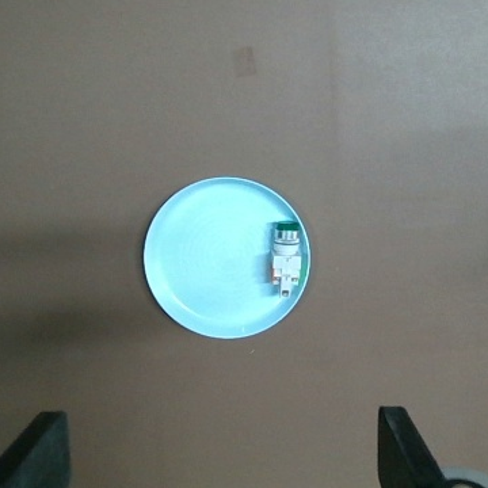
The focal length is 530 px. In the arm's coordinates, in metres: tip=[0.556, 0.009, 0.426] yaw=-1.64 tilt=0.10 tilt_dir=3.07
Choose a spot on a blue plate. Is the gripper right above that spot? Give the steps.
Blue plate: pixel (210, 233)
Spot straight below the gripper: (250, 207)
Offset right in the picture ≈ -0.044 m
Offset up in the picture ≈ -0.028 m
Picture right, in the arm's axes = (cos(yaw), sin(yaw)) = (cos(-1.64), sin(-1.64)) = (-0.069, -0.998)
Picture up, in the arm's axes = (-sin(yaw), cos(yaw)) = (0.998, -0.069)
Move = offset right × picture right + offset up × picture up = -0.044 × (-0.069, -0.998) + (-0.028) × (0.998, -0.069) = (-0.025, 0.046) m
Target = tip + move = (0.556, 0.009) + (-0.025, 0.046) = (0.531, 0.055) m
Distance to move = √((-0.025)² + 0.046²) = 0.052 m
Lined up (within 0.02 m)? 0.052 ≥ 0.02, so no
